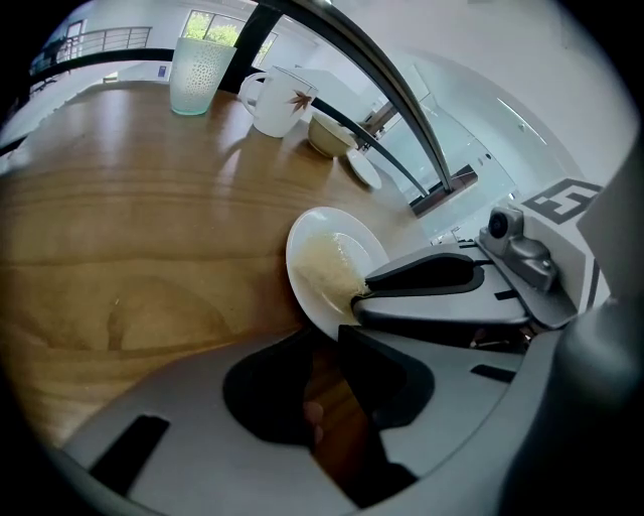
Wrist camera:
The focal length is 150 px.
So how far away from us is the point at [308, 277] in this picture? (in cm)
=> 12.0 cm
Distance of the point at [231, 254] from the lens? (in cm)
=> 9.8 cm
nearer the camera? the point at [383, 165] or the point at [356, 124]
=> the point at [356, 124]
